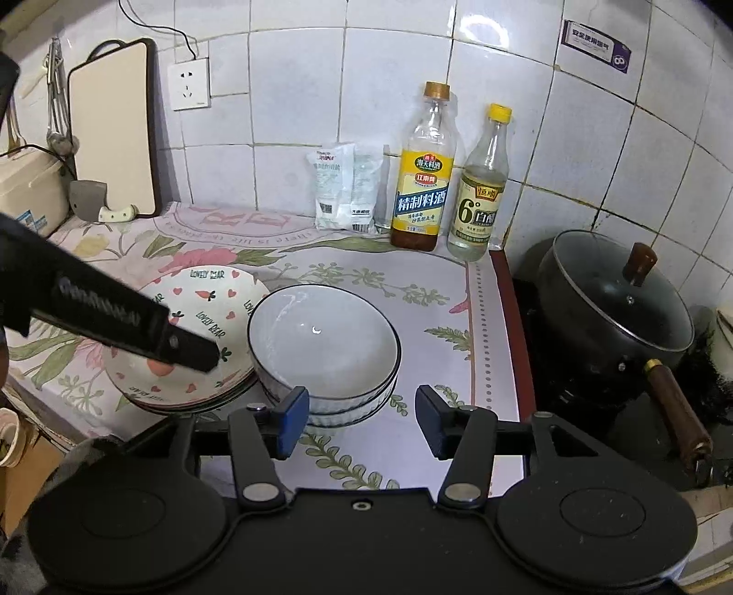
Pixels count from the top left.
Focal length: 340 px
The distance from the camera to the flower-printed plastic cloth at (394, 279) is 47.4 cm.
The distance between the camera and the white plastic power socket at (189, 86) comes out to 43.1 cm.
The distance from the white plastic power socket at (189, 86) to the flower-printed plastic cloth at (394, 279) is 48.7 cm.
The camera is separated from the point at (436, 363) by 37.4 cm.
Seen from the camera, of the point at (188, 366) and the point at (135, 215) the further one is the point at (135, 215).
In the depth comparison of the point at (79, 368) and the point at (411, 233), the closer one is the point at (79, 368).
The distance from the camera to the point at (242, 231) is 54.0 cm.
The distance of the point at (135, 215) from the point at (436, 363) is about 63.5 cm.
